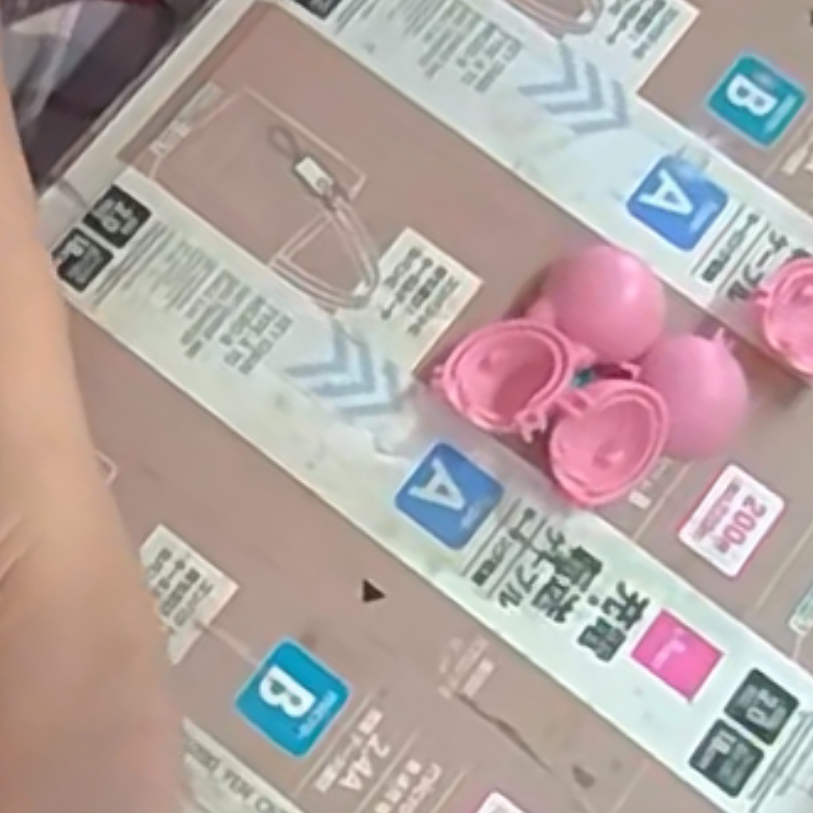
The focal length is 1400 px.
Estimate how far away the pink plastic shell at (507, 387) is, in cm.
32.7
